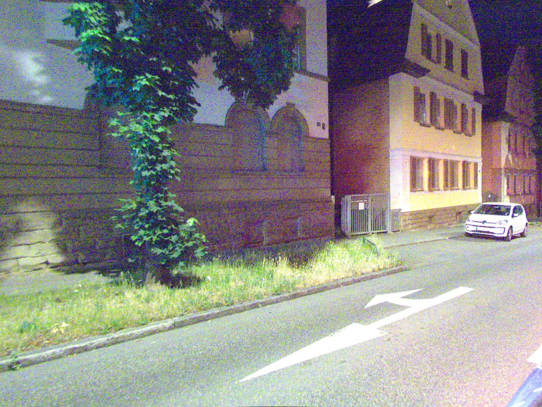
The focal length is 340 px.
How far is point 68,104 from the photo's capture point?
21.7ft

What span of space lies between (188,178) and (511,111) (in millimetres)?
24477

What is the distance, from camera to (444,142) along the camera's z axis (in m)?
16.8

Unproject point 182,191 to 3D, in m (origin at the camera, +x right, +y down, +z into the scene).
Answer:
(-2.11, -0.27, 8.08)

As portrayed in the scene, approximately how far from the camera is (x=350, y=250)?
7.98 meters

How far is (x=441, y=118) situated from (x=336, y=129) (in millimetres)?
5363

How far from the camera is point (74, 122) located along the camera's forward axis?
6637mm

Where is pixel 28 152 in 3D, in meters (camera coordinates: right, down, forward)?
(-4.40, -0.90, 6.20)

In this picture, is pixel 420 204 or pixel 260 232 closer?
pixel 260 232

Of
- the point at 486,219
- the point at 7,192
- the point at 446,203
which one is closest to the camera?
the point at 7,192

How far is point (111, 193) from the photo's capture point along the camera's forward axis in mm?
7084

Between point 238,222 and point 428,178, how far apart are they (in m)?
11.1

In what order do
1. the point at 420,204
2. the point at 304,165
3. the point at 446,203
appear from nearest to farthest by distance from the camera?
the point at 304,165 → the point at 420,204 → the point at 446,203

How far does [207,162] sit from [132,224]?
3865 mm

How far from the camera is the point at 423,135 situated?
15.5 meters

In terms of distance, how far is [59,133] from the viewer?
21.3ft

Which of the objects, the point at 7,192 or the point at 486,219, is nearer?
the point at 7,192

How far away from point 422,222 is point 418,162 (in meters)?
2.76

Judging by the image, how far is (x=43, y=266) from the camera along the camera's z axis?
6384 millimetres

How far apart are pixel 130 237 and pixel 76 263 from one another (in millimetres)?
2747

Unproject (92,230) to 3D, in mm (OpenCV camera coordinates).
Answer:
(-3566, 521, 6828)

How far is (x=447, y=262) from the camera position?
8.26 m

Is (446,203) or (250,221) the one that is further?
(446,203)
